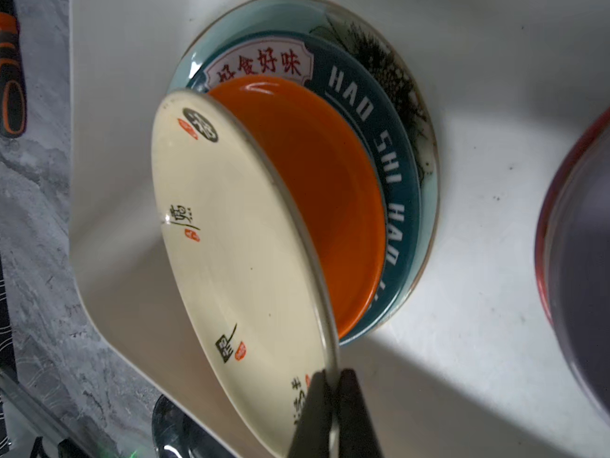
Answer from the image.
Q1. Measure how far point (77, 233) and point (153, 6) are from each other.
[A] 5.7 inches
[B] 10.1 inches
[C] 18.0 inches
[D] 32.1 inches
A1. A

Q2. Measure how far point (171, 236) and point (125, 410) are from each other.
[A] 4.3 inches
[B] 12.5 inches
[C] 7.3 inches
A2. B

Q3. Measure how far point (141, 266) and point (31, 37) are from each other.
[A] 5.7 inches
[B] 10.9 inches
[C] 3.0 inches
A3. B

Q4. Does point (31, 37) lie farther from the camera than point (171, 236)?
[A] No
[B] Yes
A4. B

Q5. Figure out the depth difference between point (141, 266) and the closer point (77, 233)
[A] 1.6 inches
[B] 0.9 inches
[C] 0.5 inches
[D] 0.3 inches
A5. A

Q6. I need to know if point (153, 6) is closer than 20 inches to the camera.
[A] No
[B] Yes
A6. B

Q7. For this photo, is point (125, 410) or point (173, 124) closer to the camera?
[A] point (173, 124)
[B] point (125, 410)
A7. A

